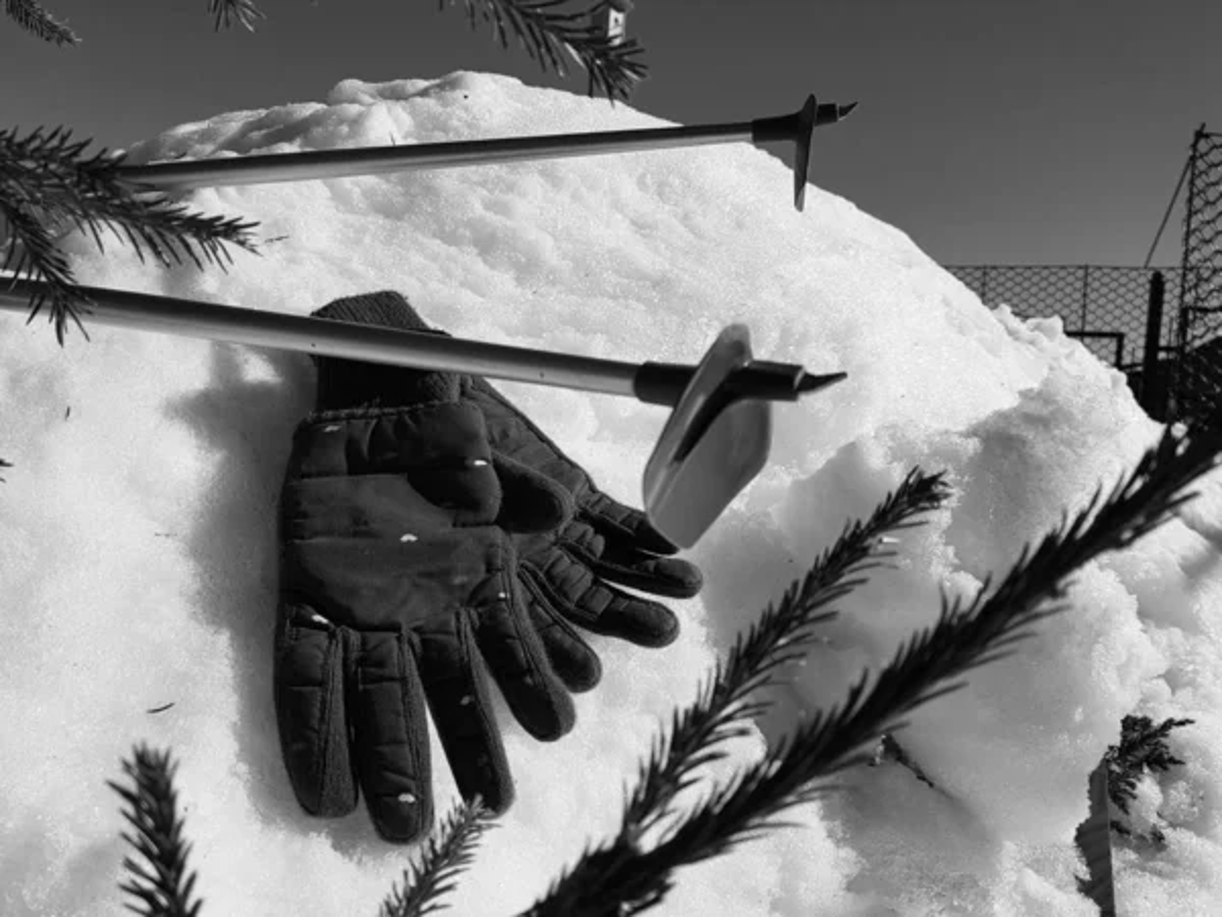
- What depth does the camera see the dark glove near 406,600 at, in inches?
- About 28 in
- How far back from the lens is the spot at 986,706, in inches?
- About 28 in
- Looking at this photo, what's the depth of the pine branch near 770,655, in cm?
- About 46 cm
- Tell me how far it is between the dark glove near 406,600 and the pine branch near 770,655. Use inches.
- About 11 in
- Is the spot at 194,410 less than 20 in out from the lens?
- No
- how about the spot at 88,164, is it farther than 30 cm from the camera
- Yes
